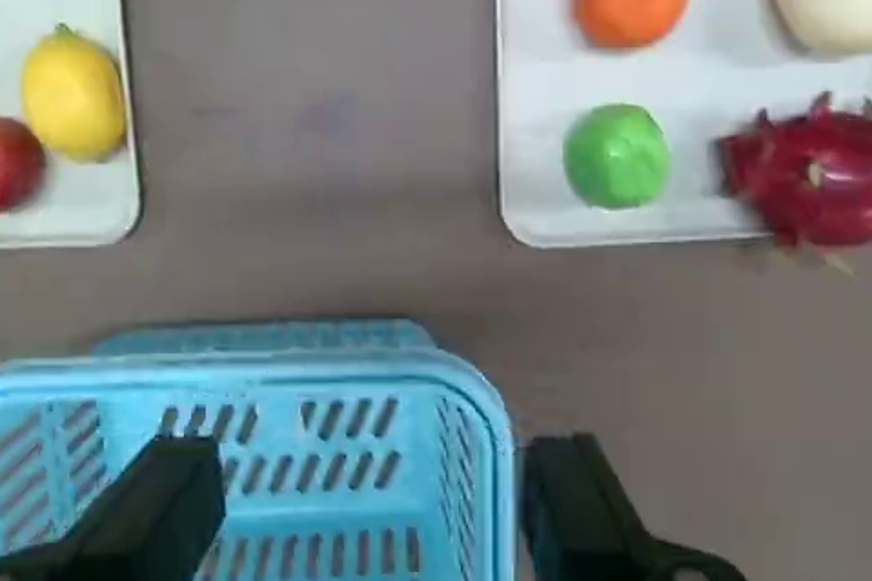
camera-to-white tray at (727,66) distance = 20.9 inches
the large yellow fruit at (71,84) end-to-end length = 3.5 inches
